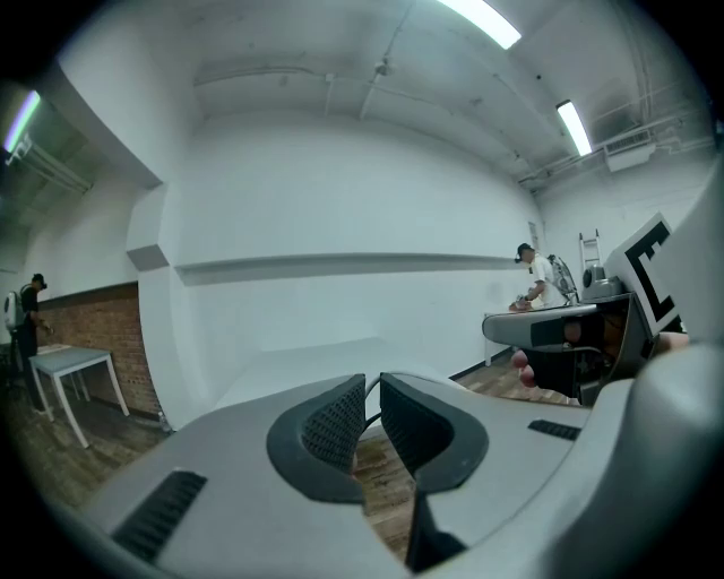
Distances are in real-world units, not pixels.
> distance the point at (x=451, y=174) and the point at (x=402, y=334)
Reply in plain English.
The point at (x=402, y=334) lies at a distance from the point at (x=451, y=174) of about 203.9 centimetres.
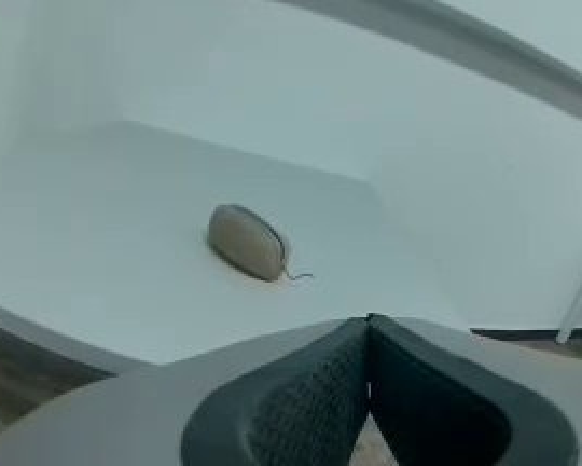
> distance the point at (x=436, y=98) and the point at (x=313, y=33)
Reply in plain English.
The point at (x=313, y=33) lies at a distance from the point at (x=436, y=98) of about 55.9 centimetres.
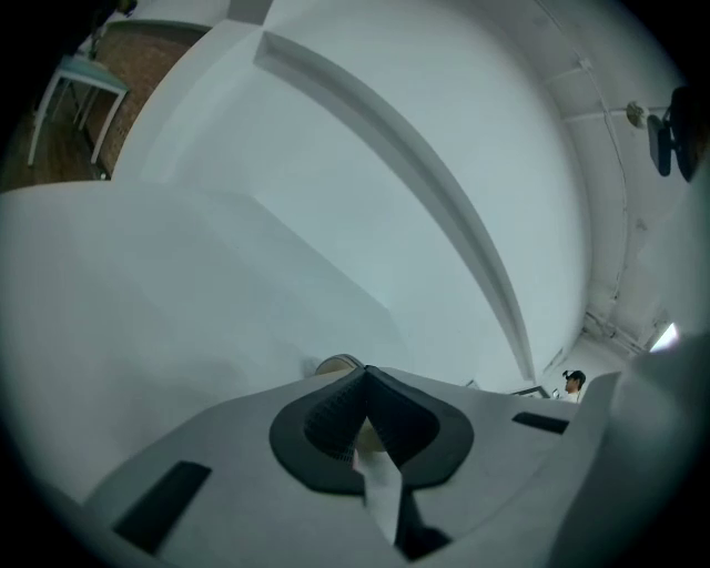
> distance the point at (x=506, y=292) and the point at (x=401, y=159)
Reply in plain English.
The point at (x=401, y=159) lies at a distance from the point at (x=506, y=292) of about 121.9 centimetres.
